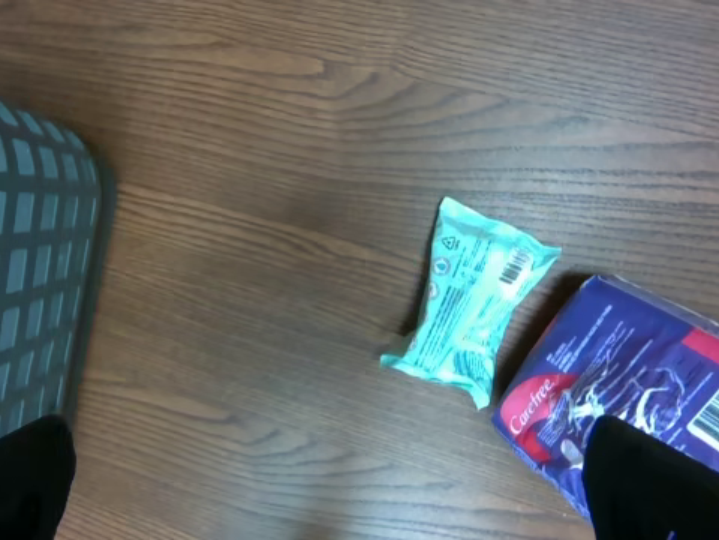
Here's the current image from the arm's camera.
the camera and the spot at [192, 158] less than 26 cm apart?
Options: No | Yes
No
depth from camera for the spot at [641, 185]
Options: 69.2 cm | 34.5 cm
34.5 cm
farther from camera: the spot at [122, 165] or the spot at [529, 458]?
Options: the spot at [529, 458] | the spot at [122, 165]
the spot at [122, 165]
